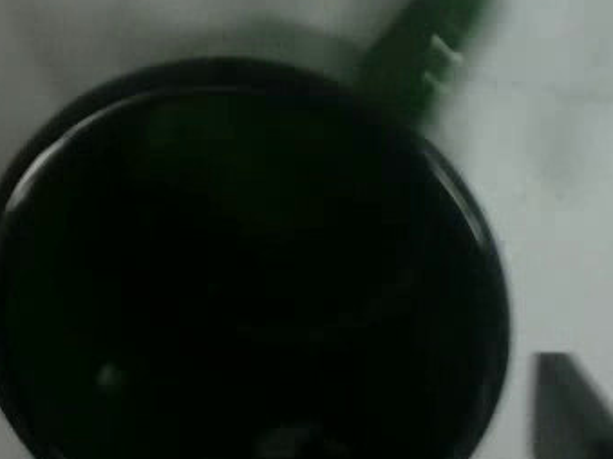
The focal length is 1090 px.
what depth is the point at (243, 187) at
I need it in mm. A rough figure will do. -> 236
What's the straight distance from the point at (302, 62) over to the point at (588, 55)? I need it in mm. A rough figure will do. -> 63
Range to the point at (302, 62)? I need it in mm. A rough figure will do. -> 251
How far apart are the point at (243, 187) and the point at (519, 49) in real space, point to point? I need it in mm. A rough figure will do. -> 69
